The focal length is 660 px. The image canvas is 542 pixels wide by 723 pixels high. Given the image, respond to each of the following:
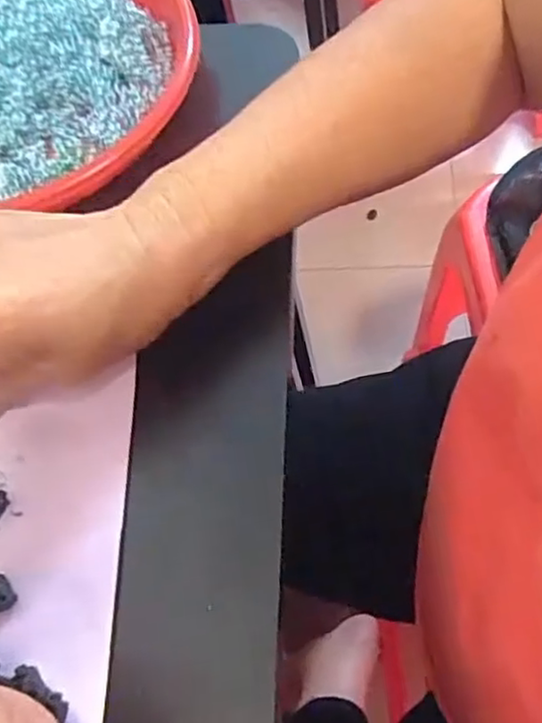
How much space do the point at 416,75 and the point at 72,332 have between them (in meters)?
0.193

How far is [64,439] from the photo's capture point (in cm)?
31.6

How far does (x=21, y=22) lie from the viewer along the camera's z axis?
0.414 metres

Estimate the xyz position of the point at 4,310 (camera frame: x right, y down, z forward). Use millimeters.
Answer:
(-92, -18, 264)

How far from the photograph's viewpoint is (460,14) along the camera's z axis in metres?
0.306

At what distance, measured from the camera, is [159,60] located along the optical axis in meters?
0.427

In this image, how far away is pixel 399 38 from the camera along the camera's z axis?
308 mm

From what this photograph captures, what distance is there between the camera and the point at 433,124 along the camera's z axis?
31.9cm

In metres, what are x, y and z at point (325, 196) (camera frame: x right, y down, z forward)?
(0.030, -0.079, 0.319)

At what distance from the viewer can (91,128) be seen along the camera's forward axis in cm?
39.9

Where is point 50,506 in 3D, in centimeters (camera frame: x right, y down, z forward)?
(-8.9, 6.2, 30.3)

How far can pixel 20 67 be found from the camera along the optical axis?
16.00 inches

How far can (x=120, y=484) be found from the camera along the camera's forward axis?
302 millimetres

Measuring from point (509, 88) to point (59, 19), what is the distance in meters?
0.261
